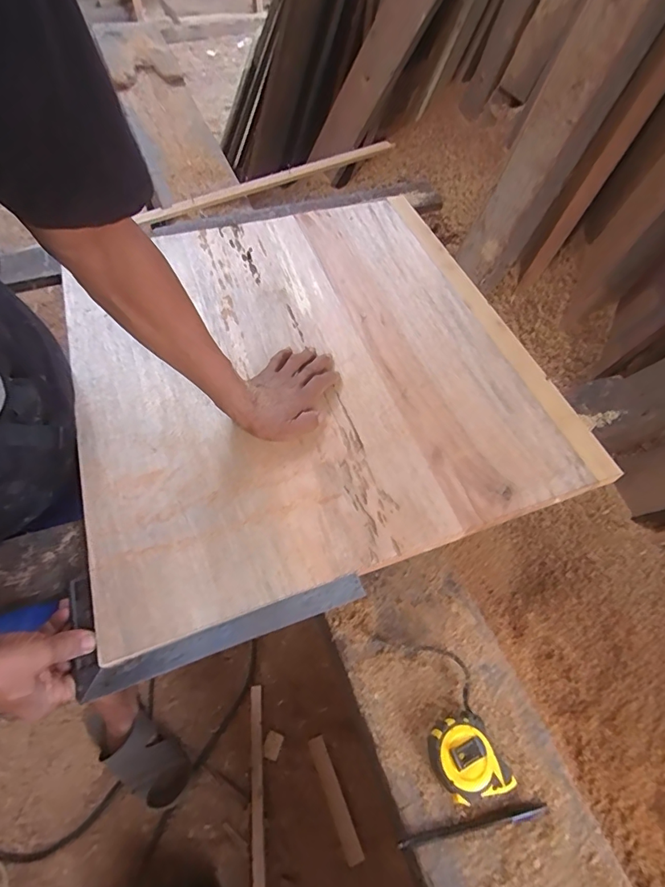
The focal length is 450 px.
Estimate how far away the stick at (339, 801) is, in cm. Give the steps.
Opposite edges: (314, 737), (357, 864)
Actual size across the view ≈ 28.1 cm
Size in the image = sqrt((357 - 314)^2 + (864 - 737)^2) = 134 px
Depth = focal length * actual size / size in the image = 450 * 28.1 / 134 = 94.4 cm
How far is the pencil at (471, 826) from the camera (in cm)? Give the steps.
Opposite edges: (399, 841), (547, 806)
Actual size across the view ≈ 14.8 cm
Size in the image = sqrt((547 - 399)^2 + (841 - 806)^2) = 152 px
Depth = focal length * actual size / size in the image = 450 * 14.8 / 152 = 43.8 cm
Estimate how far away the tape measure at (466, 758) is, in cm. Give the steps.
Opposite edges: (444, 718), (492, 798)
Actual size across the view ≈ 9.3 cm
Size in the image = sqrt((492 - 444)^2 + (798 - 718)^2) = 93 px
Depth = focal length * actual size / size in the image = 450 * 9.3 / 93 = 45.0 cm
